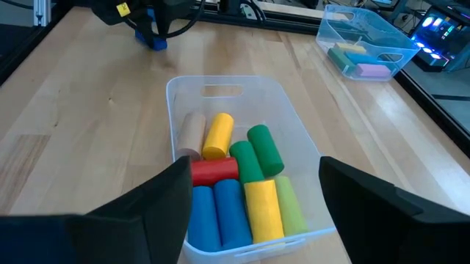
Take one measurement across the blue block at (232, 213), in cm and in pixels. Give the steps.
Physical size ≈ 2.5 cm
Opposite edges: (218, 216), (244, 211)
Size in pixels = √((244 − 218)² + (216 − 211)²) = 26 px
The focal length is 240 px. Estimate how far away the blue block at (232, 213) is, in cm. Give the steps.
Depth = focal length × physical size ÷ size in pixels = 240 × 2.5 ÷ 26 = 23.1 cm
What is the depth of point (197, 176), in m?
0.249
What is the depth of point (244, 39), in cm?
54.1
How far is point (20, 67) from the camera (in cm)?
35.7
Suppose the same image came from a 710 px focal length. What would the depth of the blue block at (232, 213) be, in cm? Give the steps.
Depth = focal length × physical size ÷ size in pixels = 710 × 2.5 ÷ 26 = 68.3 cm
